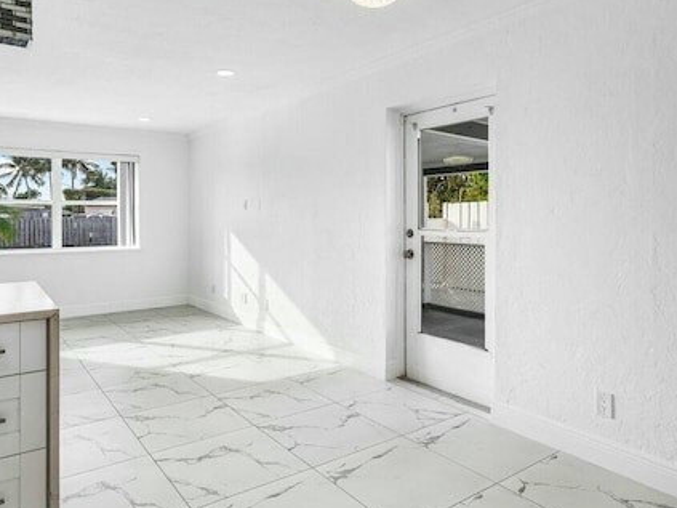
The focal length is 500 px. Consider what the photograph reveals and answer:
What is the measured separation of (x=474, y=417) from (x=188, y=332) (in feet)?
10.8

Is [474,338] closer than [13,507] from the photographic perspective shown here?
No

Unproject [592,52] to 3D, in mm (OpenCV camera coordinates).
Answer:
(1275, -1016, 2493)

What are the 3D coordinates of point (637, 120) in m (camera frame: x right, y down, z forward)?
(1.40, -0.63, 2.36)

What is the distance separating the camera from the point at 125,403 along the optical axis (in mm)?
3419

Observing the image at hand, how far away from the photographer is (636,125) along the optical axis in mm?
2363

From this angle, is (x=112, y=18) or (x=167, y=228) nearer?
(x=112, y=18)

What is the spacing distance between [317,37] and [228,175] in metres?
2.98

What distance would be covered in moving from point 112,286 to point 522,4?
5.67 m

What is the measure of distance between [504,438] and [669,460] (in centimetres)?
79

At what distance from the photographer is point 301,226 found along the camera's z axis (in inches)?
184

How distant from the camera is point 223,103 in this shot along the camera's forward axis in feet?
16.3

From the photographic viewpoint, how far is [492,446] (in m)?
2.84

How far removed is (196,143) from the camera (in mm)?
6648

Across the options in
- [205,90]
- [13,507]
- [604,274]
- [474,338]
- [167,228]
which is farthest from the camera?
[167,228]

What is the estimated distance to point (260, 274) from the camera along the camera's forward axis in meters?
5.39

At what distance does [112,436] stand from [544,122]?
3.01 m

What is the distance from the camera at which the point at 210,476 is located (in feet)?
8.21

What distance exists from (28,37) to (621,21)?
2871mm

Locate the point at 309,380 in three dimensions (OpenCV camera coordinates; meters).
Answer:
(-0.23, 0.96, 3.91)

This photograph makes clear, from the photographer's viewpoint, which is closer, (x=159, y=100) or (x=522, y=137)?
(x=522, y=137)

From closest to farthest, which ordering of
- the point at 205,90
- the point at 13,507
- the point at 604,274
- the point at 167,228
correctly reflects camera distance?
the point at 13,507 → the point at 604,274 → the point at 205,90 → the point at 167,228

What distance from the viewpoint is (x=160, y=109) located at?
5.22 m
